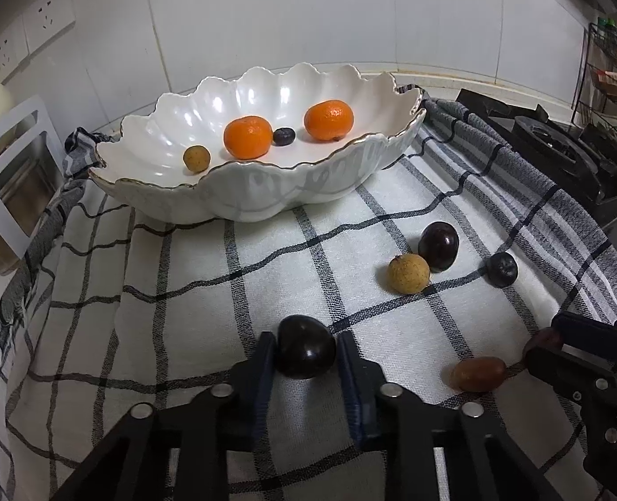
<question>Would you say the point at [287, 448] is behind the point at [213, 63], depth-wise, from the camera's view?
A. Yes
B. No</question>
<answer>B</answer>
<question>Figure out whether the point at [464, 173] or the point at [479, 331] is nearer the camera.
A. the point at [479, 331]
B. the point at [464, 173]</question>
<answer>A</answer>
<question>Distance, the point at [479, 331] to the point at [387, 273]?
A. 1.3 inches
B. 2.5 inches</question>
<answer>B</answer>
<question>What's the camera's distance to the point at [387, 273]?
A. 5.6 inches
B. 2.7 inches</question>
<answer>A</answer>
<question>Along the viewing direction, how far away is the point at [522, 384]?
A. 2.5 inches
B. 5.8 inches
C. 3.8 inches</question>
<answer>C</answer>
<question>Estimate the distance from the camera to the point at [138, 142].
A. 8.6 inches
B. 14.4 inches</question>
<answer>A</answer>
